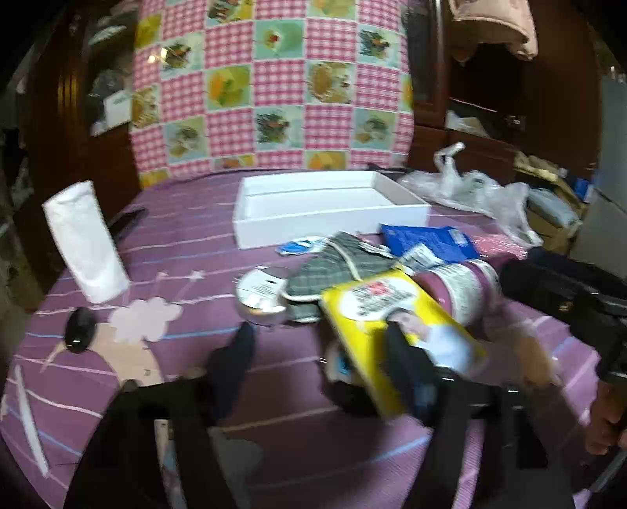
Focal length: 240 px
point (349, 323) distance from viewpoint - 134 mm.
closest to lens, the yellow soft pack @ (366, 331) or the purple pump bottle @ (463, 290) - The yellow soft pack.
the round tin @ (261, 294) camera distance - 200 mm.
